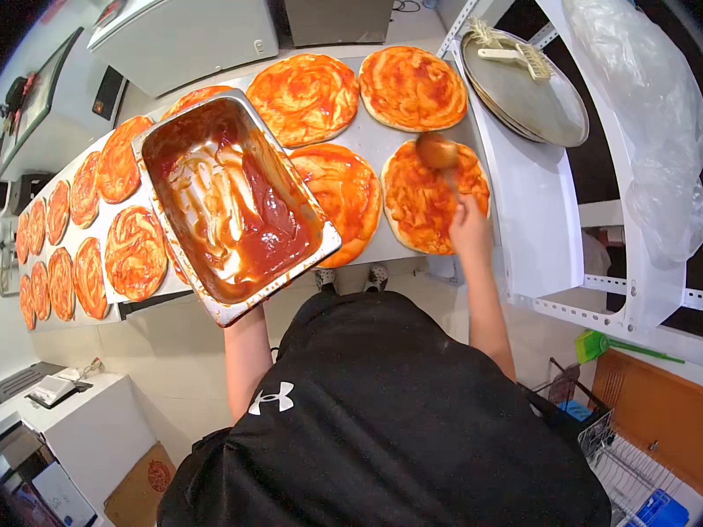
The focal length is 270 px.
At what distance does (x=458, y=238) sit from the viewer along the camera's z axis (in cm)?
37.7

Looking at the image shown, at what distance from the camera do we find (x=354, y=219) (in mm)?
493

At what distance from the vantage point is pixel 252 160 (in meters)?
0.317

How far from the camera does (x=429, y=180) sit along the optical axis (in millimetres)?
501

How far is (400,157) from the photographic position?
0.492 m

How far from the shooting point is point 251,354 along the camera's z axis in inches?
12.51

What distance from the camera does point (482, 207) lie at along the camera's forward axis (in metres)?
0.503

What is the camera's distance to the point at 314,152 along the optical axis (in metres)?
0.483

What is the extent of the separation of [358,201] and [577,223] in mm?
557

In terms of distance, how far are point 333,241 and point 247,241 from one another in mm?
111

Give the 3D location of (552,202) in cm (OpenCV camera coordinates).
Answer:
(47.0, -15.3, 49.3)

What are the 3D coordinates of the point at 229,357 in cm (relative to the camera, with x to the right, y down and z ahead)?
(-16.4, 12.3, 31.8)

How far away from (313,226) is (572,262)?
2.026 feet

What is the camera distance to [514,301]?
497 mm

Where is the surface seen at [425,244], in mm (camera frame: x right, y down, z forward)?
(141, -37, 503)
